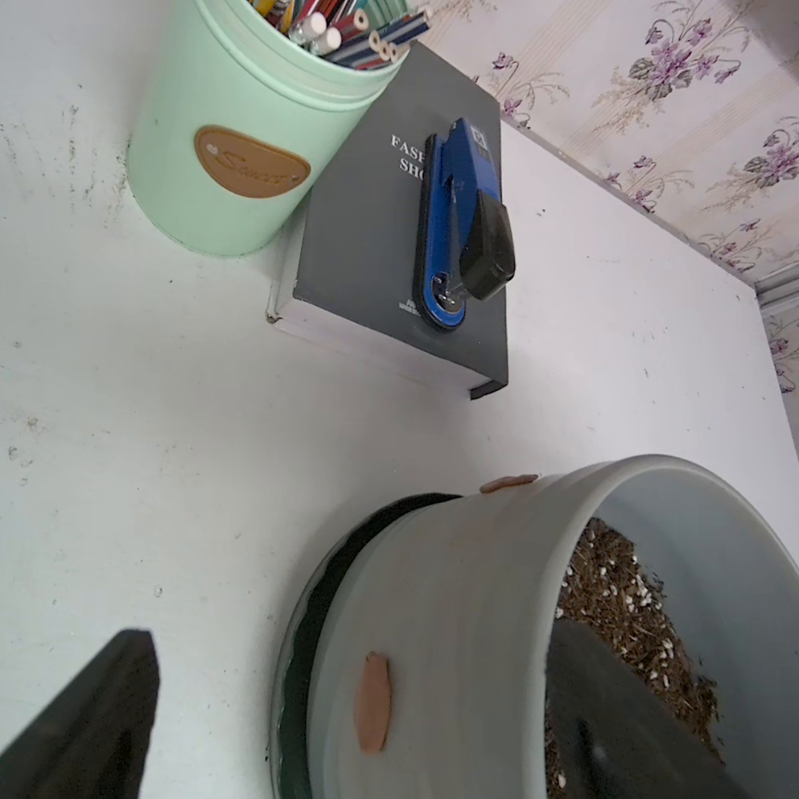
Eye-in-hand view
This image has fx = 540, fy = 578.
Input: Find the depth of the blue stapler located at [465, 257].
(A) 0.185 m
(B) 0.339 m
Output: B
Input: Find the depth of the dark book located at [342, 297].
(A) 0.164 m
(B) 0.330 m
Output: B
Input: Find the depth of the soil located at [610, 595].
(A) 0.276 m
(B) 0.505 m
(C) 0.921 m
Output: A
Input: Find the depth of the mint-green pencil cup located at [250, 109].
(A) 0.238 m
(B) 0.128 m
Output: A
Input: Tell me the actual length of the blue stapler located at [465, 257].
(A) 0.083 m
(B) 0.135 m
Output: B
